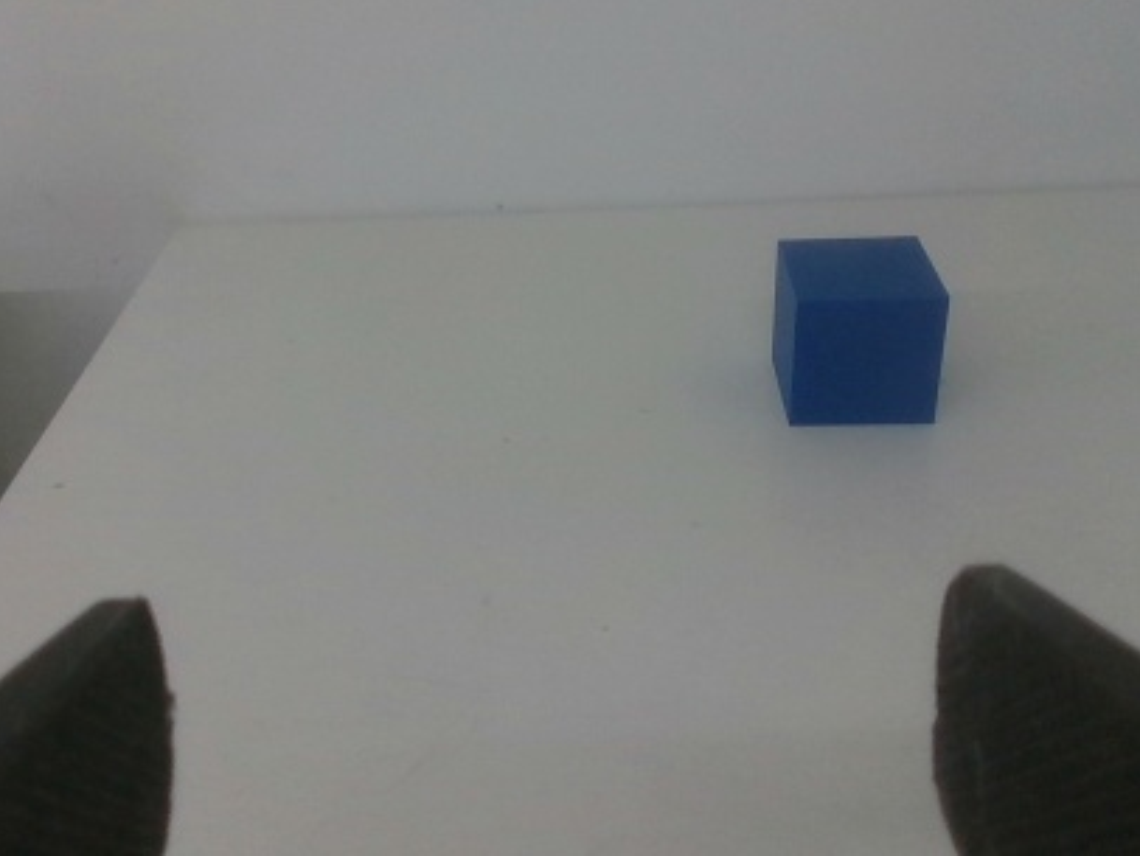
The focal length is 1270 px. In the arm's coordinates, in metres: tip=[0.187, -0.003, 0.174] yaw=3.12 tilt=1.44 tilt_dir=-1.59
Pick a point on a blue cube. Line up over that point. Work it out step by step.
Blue cube: at (857, 329)
Where the gripper would land: below the image
Error right in the image ≈ 0.108 m
Error up in the image ≈ 0.303 m
Image right, in the arm's axes = (cos(yaw), sin(yaw)) = (cos(3.12), sin(3.12)) = (-1.000, 0.022)
Image up, in the arm's axes = (-sin(yaw), cos(yaw)) = (-0.022, -1.000)
Move = error right · image right + error up · image up = 0.108 · (-1.000, 0.022) + 0.303 · (-0.022, -1.000) = (-0.115, -0.301) m
New position = tip + move = (0.187, -0.003) + (-0.115, -0.301) = (0.072, -0.304) m
Length of the move = √((-0.115)² + (-0.301)²) = 0.322 m
Lined up before moving (within 0.02 m)? 0.322 ≥ 0.02, so no
